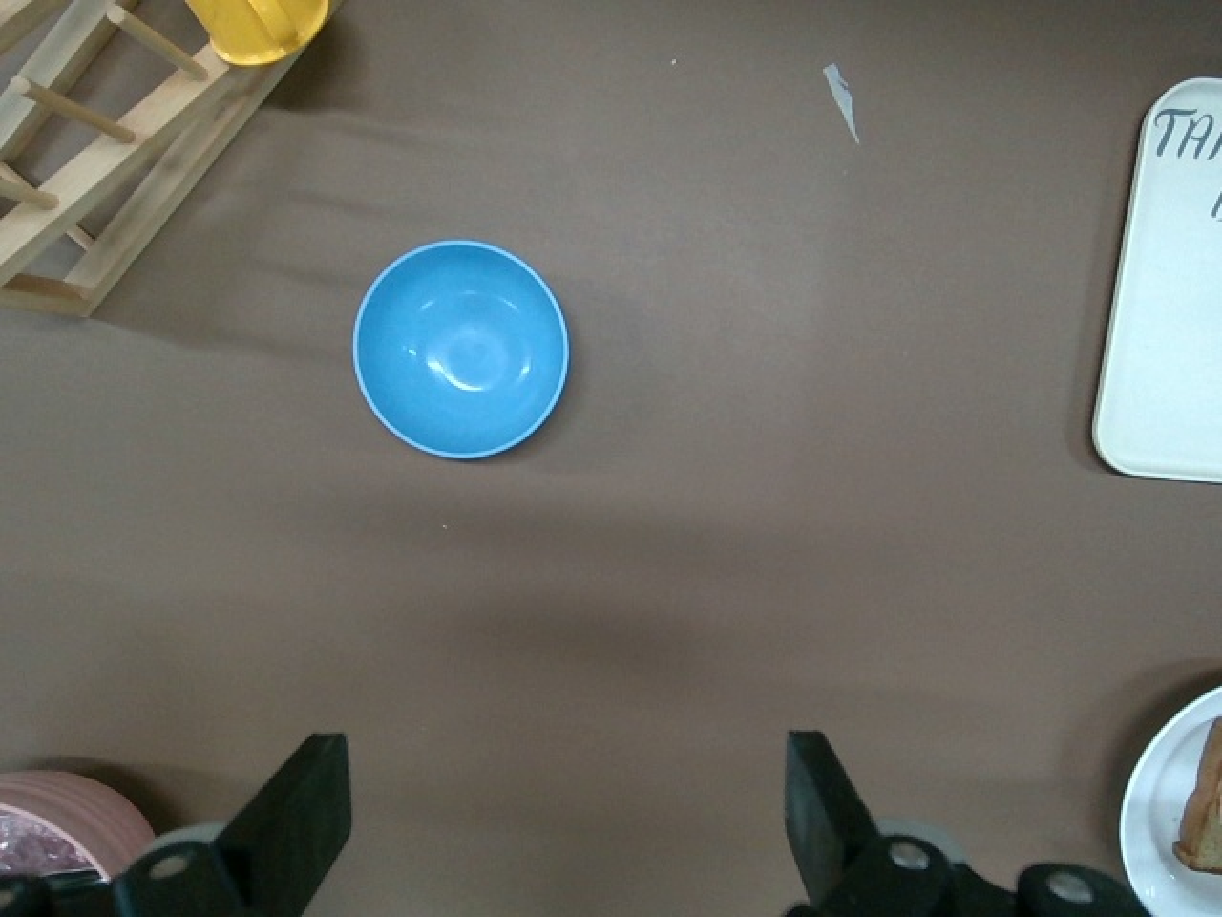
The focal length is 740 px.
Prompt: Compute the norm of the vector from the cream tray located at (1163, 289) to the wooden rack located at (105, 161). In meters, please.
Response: 0.678 meters

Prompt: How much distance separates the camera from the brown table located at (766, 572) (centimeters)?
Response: 52.9 centimeters

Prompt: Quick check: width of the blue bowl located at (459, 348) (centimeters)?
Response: 13.5 centimeters

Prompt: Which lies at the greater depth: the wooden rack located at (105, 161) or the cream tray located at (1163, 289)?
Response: The cream tray

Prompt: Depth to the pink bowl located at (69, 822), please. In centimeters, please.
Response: 46.9 centimeters

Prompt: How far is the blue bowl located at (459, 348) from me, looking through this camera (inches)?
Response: 19.5 inches

